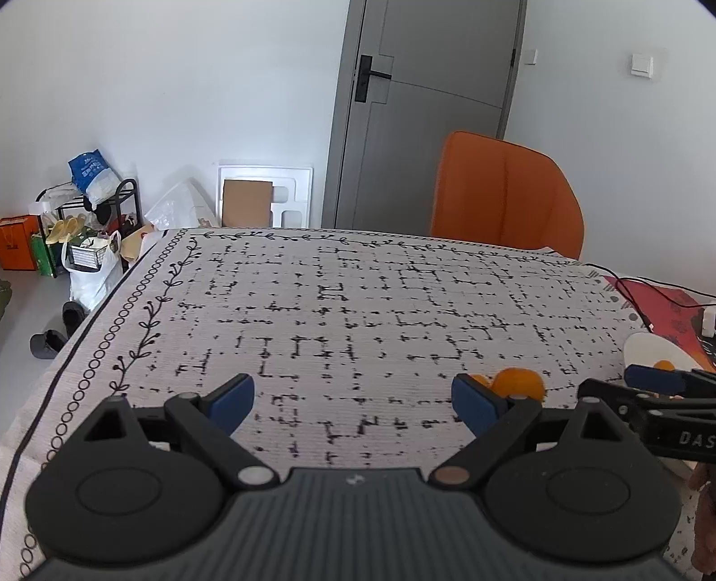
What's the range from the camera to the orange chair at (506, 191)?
29.2 in
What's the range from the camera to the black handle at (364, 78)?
51.6 in
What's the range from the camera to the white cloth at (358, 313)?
11.8 in
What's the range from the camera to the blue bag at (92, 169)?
46.3 in
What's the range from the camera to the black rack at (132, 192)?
53.6 in
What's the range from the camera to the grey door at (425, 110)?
56.4 in
